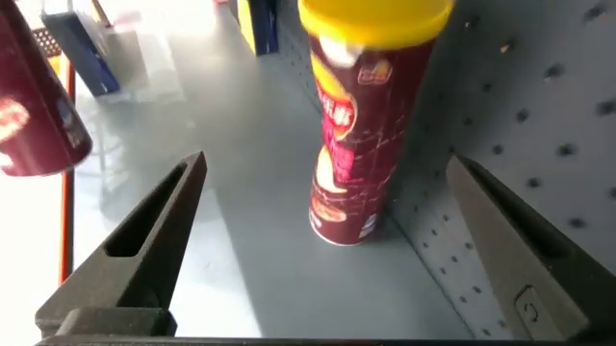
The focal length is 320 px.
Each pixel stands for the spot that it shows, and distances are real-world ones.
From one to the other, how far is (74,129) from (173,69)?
269 mm

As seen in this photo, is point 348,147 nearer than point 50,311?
No

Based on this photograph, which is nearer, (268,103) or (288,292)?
(288,292)

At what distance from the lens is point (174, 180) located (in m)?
0.103

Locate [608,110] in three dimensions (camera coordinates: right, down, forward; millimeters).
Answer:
(133, -28, 136)

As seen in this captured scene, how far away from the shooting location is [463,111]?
0.207 meters

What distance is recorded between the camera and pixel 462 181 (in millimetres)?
112

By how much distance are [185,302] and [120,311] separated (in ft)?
0.794

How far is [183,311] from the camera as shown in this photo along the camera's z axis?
0.890ft

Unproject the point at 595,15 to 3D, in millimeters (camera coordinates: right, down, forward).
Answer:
(120, -65, 129)

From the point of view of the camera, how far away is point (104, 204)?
1.096 ft

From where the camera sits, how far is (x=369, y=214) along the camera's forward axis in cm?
26.1

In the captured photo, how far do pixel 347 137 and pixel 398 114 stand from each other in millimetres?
33

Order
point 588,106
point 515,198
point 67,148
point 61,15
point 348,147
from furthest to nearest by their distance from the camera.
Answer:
point 61,15 > point 67,148 > point 348,147 > point 588,106 > point 515,198

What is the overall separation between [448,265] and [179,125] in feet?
1.148

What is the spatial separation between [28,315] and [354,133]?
0.312 meters

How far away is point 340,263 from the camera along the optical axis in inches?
11.80

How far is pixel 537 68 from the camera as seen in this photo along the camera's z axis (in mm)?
155

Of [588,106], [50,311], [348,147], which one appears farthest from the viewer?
[348,147]

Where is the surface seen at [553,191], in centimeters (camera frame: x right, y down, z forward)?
(13.6, 1.0, 17.0)

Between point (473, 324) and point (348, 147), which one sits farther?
point (473, 324)

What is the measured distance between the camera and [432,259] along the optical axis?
0.288 m

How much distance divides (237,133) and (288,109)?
0.078 m
